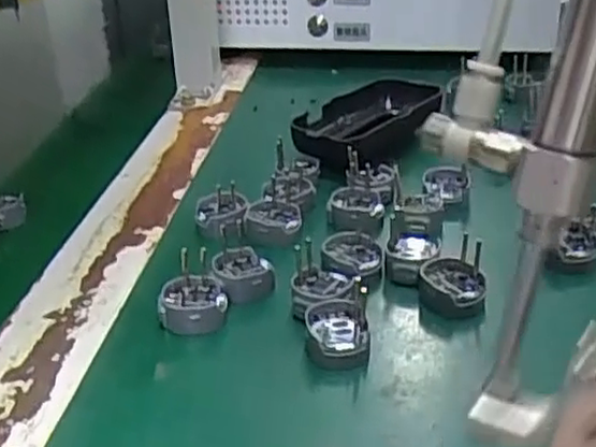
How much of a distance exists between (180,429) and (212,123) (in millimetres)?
305

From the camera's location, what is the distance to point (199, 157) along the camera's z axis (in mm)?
472

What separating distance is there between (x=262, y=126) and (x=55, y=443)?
328mm

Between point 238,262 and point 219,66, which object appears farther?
point 219,66

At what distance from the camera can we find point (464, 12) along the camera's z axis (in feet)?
2.123

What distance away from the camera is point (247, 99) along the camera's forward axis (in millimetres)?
596

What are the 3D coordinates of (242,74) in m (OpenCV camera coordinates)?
(-0.047, -0.125, 0.629)

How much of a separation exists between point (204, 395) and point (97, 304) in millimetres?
81

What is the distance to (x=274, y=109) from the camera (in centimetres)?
56.5

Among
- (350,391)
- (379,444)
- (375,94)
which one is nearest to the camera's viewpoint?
(379,444)

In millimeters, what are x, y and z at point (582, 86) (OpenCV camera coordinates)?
(56, -27, 148)

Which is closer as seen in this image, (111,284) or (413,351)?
(413,351)

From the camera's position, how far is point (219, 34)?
642 mm

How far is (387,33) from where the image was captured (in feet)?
2.246

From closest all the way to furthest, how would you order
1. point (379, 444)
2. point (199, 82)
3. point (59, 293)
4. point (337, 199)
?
point (379, 444) → point (59, 293) → point (337, 199) → point (199, 82)

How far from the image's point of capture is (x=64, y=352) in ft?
0.989

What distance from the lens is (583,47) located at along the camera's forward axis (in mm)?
146

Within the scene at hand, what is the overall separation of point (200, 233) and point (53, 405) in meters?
0.131

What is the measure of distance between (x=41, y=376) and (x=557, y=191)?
21.6 cm

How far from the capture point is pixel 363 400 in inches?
10.75

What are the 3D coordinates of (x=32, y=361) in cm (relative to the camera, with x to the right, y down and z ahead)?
(-10.6, 5.5, 29.6)
